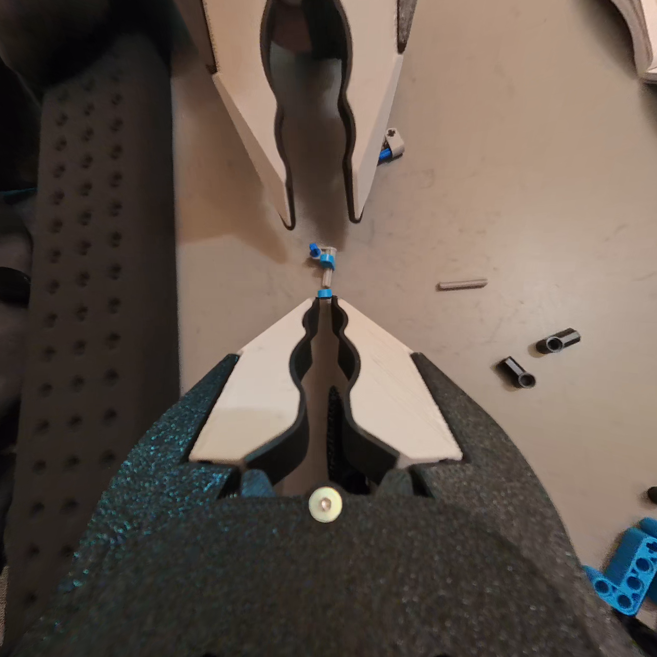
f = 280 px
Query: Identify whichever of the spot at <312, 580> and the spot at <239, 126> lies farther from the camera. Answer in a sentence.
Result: The farther one is the spot at <239, 126>.
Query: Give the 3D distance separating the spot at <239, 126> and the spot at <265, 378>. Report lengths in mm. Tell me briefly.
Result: Just about 109 mm.
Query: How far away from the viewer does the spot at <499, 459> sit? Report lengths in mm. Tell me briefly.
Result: 63 mm or so.
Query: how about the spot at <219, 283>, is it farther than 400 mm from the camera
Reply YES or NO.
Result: NO
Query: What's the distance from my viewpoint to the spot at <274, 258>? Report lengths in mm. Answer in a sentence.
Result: I'd say 173 mm.
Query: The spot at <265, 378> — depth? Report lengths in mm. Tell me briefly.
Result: About 85 mm.
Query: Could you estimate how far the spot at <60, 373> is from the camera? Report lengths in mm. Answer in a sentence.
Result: I'd estimate 162 mm.
